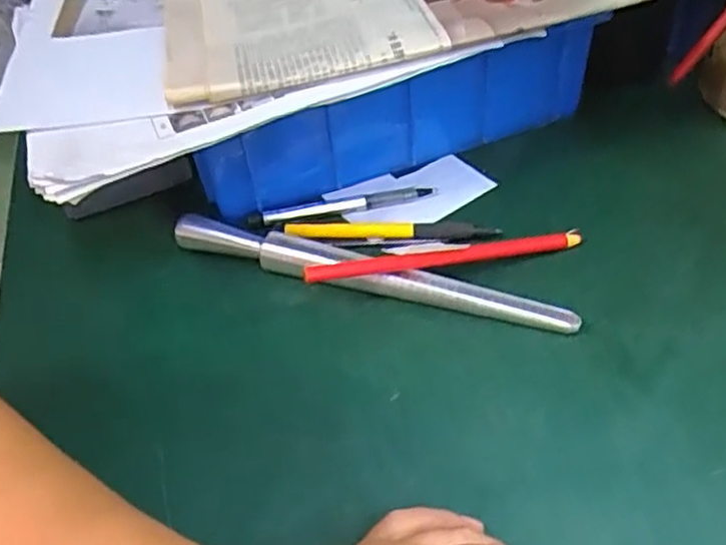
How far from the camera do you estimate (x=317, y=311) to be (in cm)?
39.2

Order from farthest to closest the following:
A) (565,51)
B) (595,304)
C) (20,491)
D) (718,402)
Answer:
(565,51), (595,304), (718,402), (20,491)

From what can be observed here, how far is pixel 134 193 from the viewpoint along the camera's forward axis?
1.562ft

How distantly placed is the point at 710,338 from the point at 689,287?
0.117ft

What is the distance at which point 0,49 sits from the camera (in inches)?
87.77

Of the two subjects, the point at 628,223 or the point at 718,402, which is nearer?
the point at 718,402

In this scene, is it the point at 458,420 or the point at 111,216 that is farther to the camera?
the point at 111,216

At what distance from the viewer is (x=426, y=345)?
1.209ft

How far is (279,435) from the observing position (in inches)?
13.53

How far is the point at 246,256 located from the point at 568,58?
0.812ft

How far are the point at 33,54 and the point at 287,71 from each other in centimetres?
25.3

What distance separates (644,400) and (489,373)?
0.07 meters

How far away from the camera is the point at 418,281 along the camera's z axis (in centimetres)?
38.6

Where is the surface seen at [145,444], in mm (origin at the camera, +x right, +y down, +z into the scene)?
(-115, 91, 359)

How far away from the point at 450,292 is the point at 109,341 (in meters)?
0.20

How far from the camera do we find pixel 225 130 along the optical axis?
369 mm

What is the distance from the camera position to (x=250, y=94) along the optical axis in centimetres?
38.5

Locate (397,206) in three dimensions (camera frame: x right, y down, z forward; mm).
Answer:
(22, -42, 442)

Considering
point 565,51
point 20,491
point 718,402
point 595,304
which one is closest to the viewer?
point 20,491

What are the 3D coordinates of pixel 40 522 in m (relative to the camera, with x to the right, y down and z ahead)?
(-0.118, 0.092, 0.250)

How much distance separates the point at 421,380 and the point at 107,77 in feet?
1.13

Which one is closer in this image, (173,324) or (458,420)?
(458,420)

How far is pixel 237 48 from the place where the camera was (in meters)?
0.43
